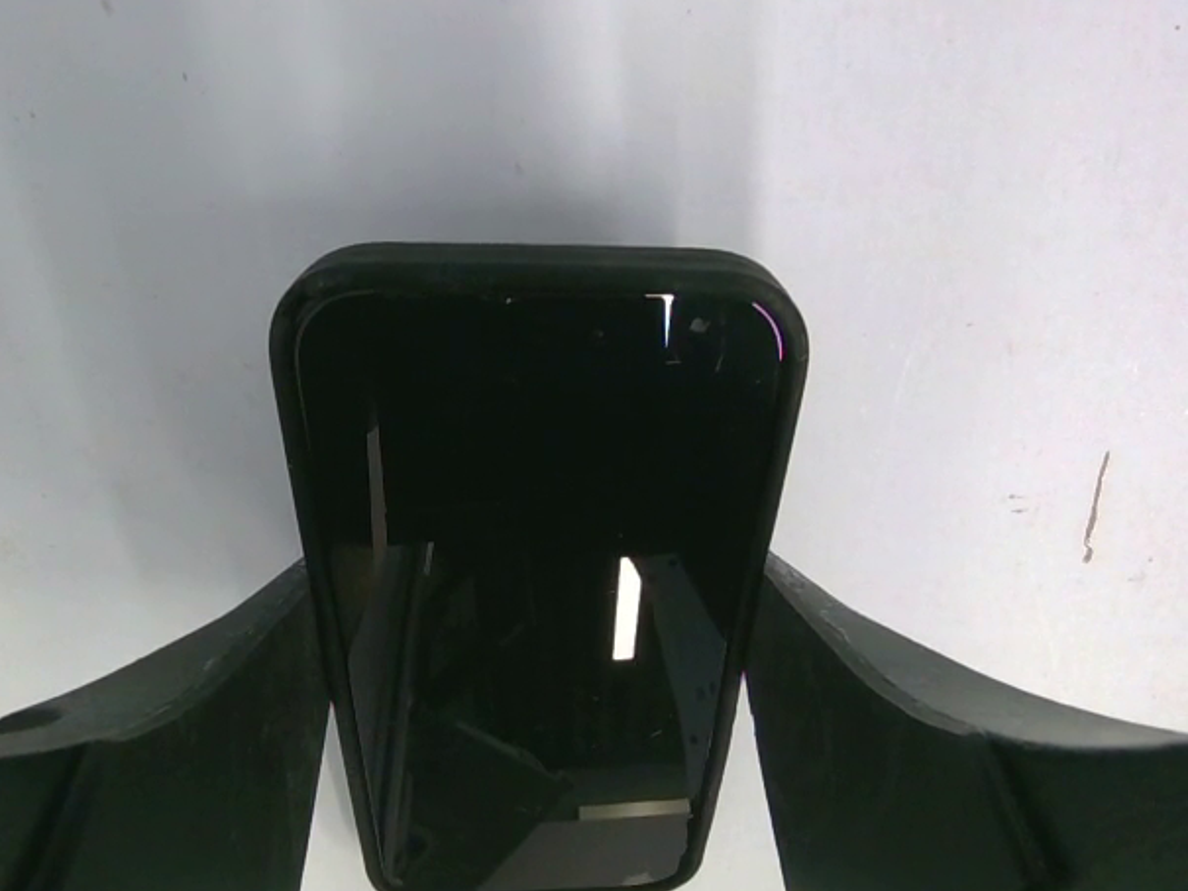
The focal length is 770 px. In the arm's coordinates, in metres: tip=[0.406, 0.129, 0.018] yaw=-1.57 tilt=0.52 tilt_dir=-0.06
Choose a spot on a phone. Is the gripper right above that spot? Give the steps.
Phone: at (540, 434)
Spot straight below the gripper: (556, 542)
Offset right in the image ~ -0.003 m
Offset up in the image ~ 0.034 m
Image right, in the arm's axes = (cos(yaw), sin(yaw)) = (cos(-1.57), sin(-1.57)) = (0.001, -1.000)
Image up, in the arm's axes = (-sin(yaw), cos(yaw)) = (1.000, 0.001)
Move = offset right * image right + offset up * image up = -0.003 * (0.001, -1.000) + 0.034 * (1.000, 0.001) = (0.034, 0.003) m
Target = tip + move = (0.406, 0.129) + (0.034, 0.003) = (0.440, 0.132) m
Length of the move = sqrt(0.034**2 + 0.003**2) = 0.034 m
Lined up (within 0.02 m)? 0.034 >= 0.02, so no
